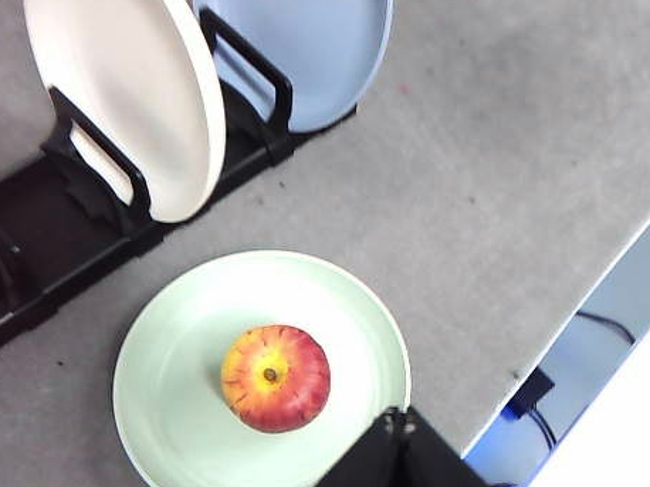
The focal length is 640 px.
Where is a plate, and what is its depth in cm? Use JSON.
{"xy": [229, 474], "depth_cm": 43.4}
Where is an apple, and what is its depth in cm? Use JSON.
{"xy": [277, 375], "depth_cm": 40.8}
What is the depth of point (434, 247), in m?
0.542
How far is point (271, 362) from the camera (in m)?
0.410
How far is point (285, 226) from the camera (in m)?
0.530
